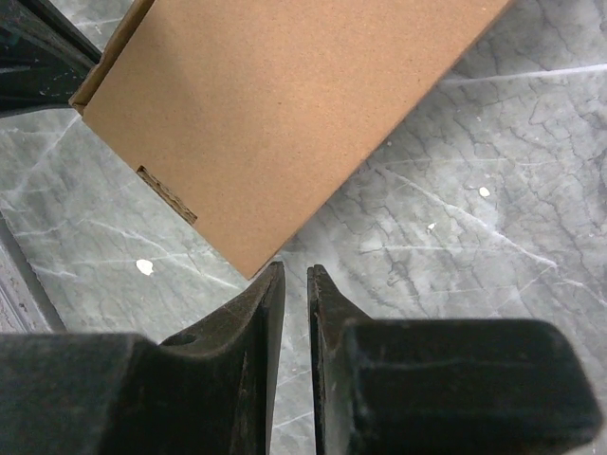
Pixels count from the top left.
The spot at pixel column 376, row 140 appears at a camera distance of 122 mm.
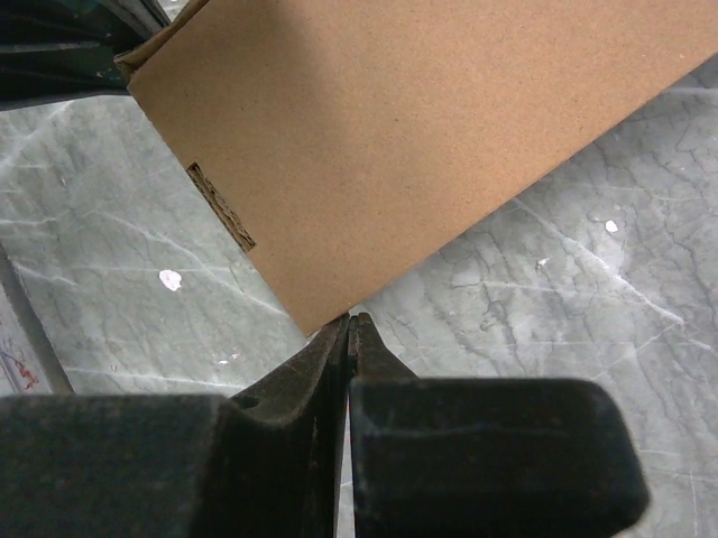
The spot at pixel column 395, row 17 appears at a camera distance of 112 mm.
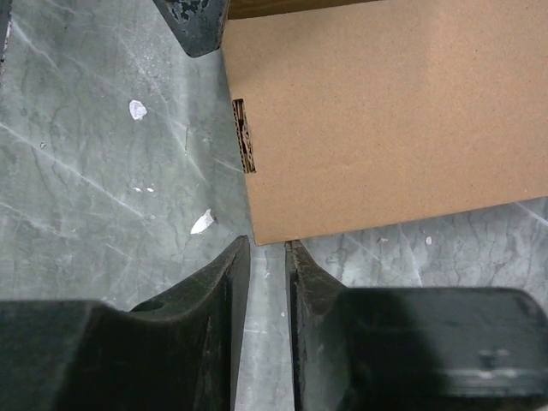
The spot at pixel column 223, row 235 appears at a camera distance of 190 mm.
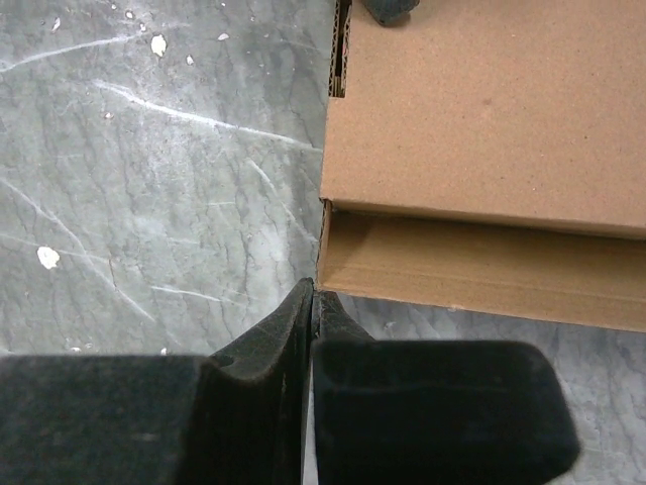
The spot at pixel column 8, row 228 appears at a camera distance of 178 mm.
